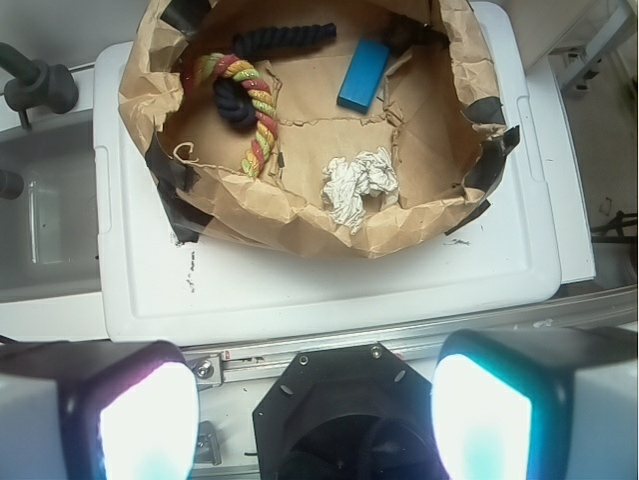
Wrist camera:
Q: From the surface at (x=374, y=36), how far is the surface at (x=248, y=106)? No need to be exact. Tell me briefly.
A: About 5 in.
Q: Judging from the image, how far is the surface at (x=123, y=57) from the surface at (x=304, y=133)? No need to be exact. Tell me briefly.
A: Just about 8 in.
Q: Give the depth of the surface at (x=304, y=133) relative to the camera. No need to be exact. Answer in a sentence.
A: It's roughly 11 in from the lens.
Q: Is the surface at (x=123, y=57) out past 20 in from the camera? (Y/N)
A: N
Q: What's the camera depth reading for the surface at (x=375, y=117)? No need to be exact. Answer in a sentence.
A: The camera is 11 in from the surface at (x=375, y=117).
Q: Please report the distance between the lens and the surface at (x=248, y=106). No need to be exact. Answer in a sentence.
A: It's 10 in away.
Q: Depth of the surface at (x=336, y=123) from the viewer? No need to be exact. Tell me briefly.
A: Roughly 11 in from the viewpoint.
